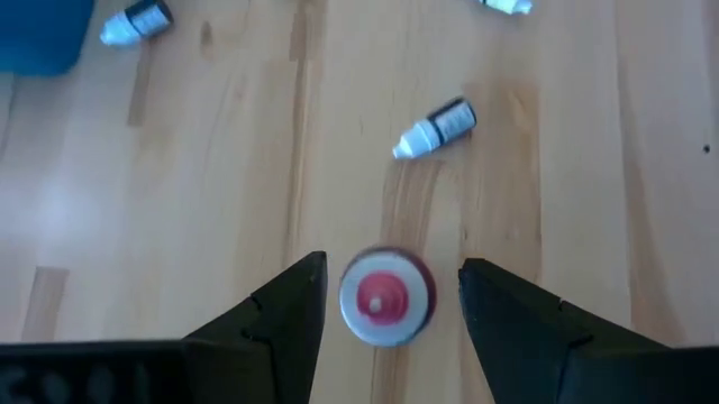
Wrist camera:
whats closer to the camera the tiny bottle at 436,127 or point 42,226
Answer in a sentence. The nearer to the camera, of the tiny bottle at 436,127 and point 42,226, is the tiny bottle at 436,127.
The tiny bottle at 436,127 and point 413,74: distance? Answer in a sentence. The actual distance between the tiny bottle at 436,127 and point 413,74 is close to 47 mm.
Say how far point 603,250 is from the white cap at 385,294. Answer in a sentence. As the crow flies, point 603,250 to the white cap at 385,294 is 150 mm.
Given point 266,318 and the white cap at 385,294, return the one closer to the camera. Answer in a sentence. The nearer to the camera, of point 266,318 and the white cap at 385,294, is point 266,318.
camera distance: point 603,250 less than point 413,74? Yep.
